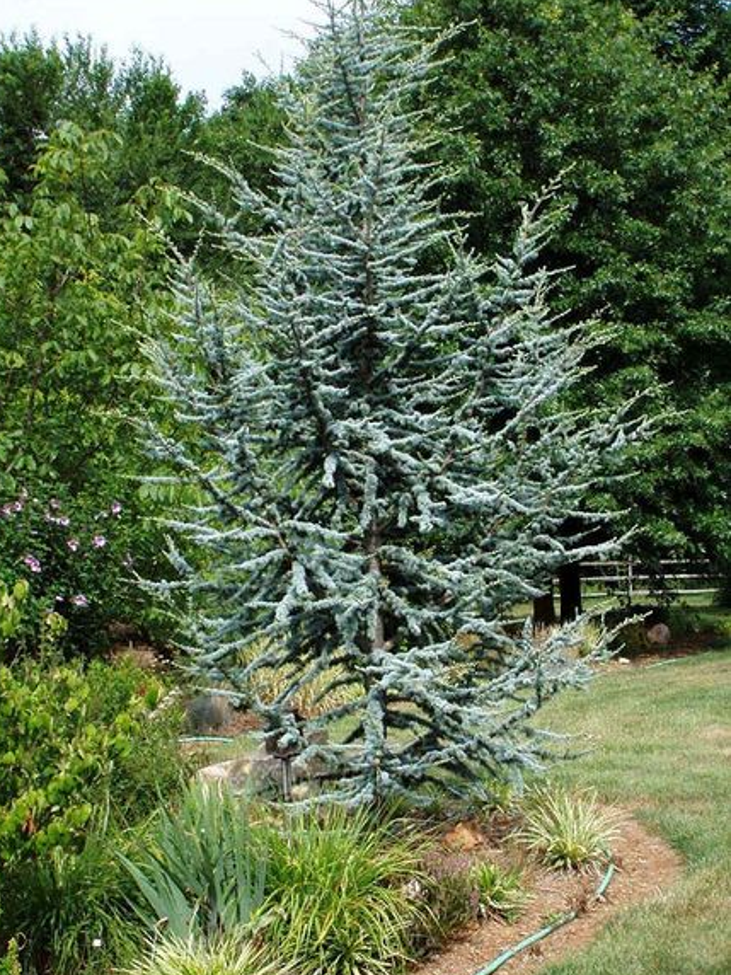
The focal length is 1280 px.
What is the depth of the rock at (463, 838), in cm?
638.7
